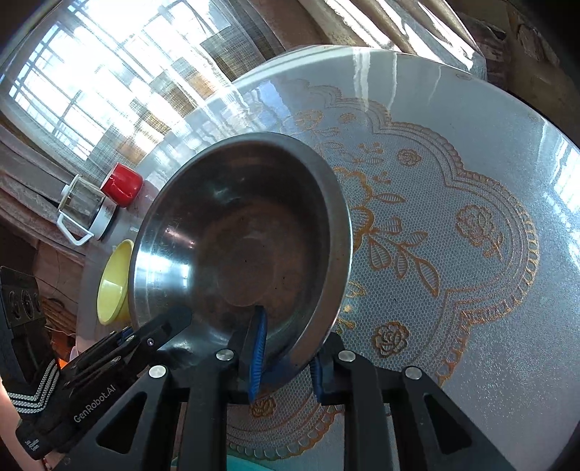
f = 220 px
further back: the surface at [239, 306] or the surface at [264, 80]:
the surface at [264, 80]
the surface at [255, 367] distance from the surface at [264, 80]:
527 millimeters
d(the surface at [132, 178], the surface at [253, 256]):
431 millimeters
the surface at [239, 306] → the surface at [306, 248] length:
66 millimeters
the surface at [253, 256] depth from viewpoint:
166 millimeters
sensor-to-surface at [306, 248] distance:
142 millimeters
sensor-to-surface at [132, 178] distance:
396 millimeters
